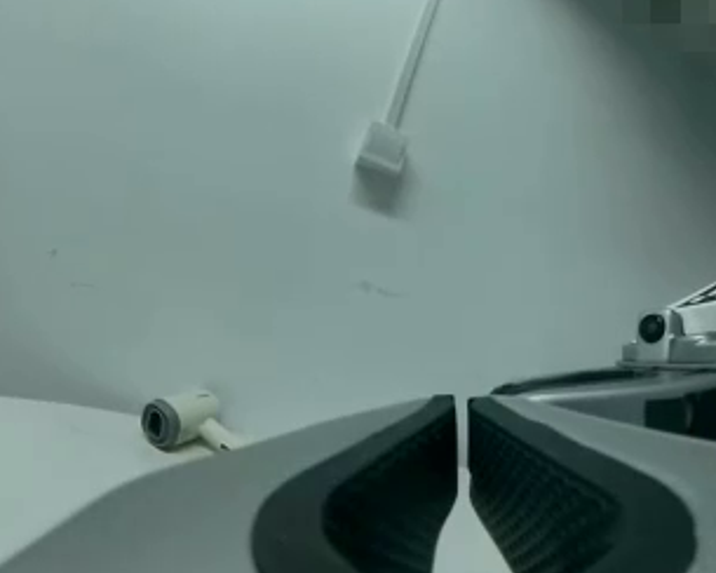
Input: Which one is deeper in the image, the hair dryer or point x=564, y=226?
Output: Point x=564, y=226 is more distant.
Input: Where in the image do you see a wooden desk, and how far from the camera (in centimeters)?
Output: I can't spot any wooden desk.
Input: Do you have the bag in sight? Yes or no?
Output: No.
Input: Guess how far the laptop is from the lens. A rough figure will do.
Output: No laptop in view, so I can't say.
